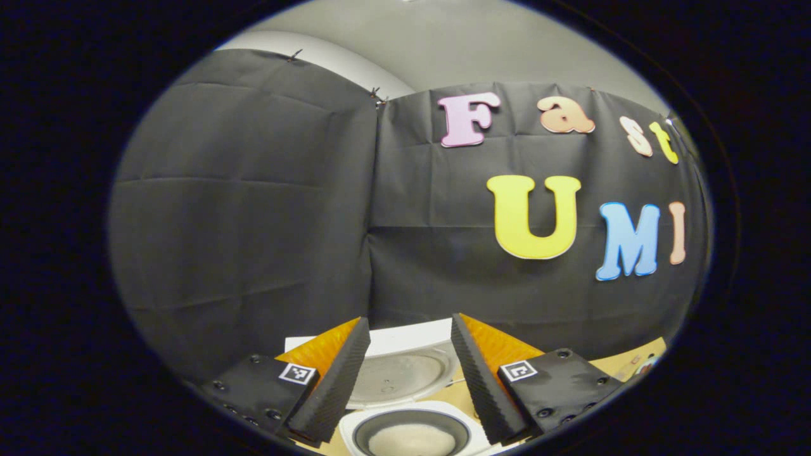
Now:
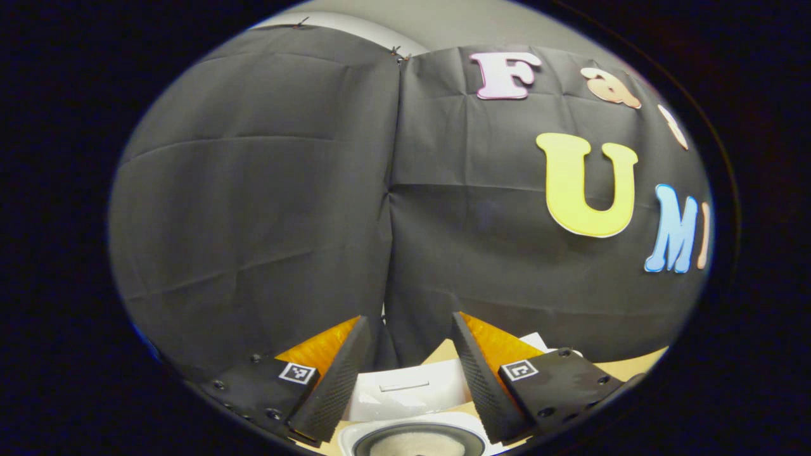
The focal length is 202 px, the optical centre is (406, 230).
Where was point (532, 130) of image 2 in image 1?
[484, 174]
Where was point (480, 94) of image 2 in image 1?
[443, 142]
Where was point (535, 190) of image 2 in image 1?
[486, 227]
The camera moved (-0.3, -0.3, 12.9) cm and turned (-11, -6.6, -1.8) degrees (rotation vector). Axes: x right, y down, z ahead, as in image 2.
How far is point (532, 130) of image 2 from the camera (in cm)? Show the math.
In image 1: (484, 174)
Lens distortion: too large to triangulate
Depth ≈ 41.0 cm
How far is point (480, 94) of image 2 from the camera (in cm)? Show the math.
In image 1: (443, 142)
Lens distortion: too large to triangulate
Depth ≈ 45.1 cm
